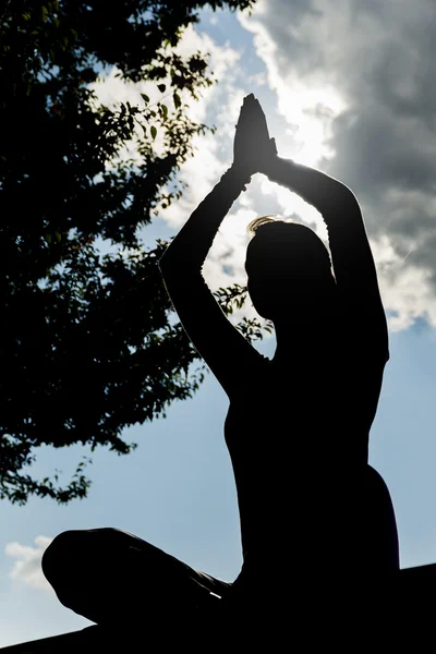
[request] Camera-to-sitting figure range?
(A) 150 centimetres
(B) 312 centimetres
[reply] A
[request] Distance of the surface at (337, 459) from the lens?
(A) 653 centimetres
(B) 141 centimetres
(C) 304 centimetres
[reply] B
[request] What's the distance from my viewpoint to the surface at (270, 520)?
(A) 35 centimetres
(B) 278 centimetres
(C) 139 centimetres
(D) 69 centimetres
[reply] C
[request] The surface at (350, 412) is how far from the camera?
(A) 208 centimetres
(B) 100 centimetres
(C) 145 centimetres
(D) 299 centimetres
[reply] C
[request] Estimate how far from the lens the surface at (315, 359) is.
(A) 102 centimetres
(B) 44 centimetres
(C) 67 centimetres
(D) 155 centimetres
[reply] D
